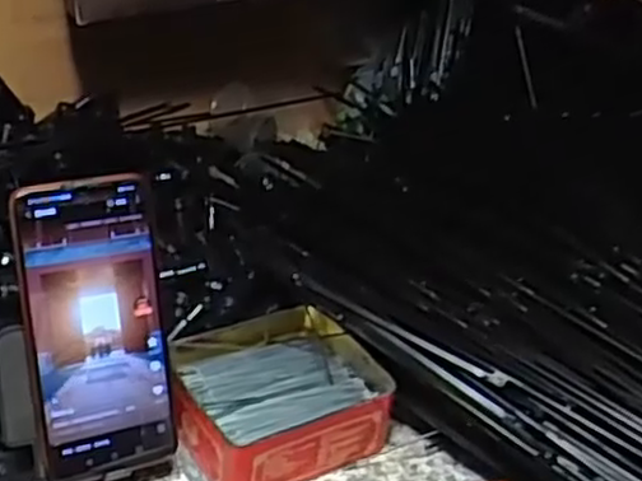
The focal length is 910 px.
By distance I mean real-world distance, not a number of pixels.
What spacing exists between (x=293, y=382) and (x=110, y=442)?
132 millimetres

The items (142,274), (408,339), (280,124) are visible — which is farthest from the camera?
(280,124)

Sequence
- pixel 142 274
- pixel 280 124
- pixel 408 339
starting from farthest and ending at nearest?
pixel 280 124
pixel 408 339
pixel 142 274

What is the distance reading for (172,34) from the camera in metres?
0.991

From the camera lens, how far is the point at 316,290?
60.3cm

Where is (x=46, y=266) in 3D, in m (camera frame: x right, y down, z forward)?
(-0.147, 0.014, 0.476)

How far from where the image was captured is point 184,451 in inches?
21.64

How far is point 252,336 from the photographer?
62.3 cm

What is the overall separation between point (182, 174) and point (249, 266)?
0.506 ft

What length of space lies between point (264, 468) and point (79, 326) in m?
0.134

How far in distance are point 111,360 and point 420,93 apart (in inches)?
15.17

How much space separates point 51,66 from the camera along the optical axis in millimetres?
728

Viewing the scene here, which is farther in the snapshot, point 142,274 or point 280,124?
point 280,124

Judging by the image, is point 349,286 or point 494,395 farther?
point 349,286

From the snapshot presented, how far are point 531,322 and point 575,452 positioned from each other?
3.10 inches

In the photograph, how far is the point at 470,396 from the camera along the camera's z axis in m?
0.542

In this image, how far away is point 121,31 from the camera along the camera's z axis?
3.311 feet

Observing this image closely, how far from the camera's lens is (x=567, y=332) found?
545mm

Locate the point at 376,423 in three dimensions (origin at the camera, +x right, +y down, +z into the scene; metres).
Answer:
(0.033, 0.112, 0.563)

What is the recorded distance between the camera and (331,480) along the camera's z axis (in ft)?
1.824

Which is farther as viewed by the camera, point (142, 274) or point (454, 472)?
point (454, 472)

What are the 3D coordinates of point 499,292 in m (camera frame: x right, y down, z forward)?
(0.108, 0.032, 0.570)

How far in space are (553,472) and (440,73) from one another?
379 mm
